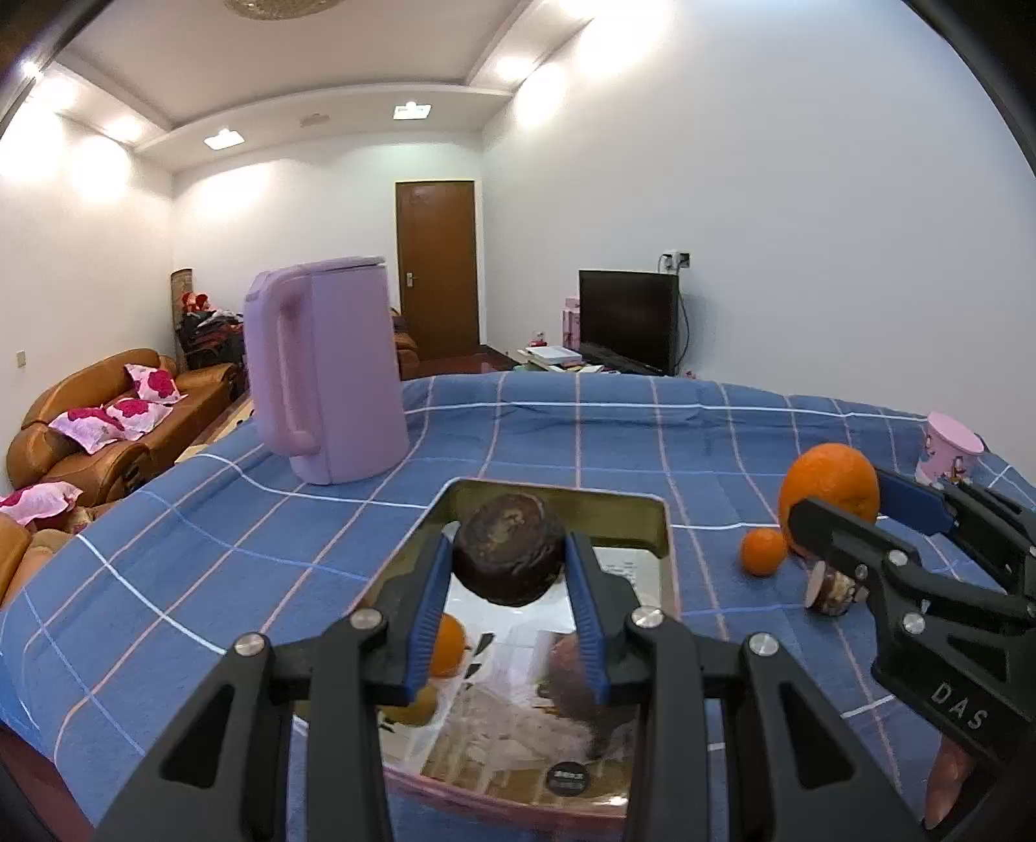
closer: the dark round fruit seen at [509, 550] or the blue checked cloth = The dark round fruit.
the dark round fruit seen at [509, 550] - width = 1.4 inches.
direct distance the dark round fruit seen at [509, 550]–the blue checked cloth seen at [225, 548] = 10.8 inches.
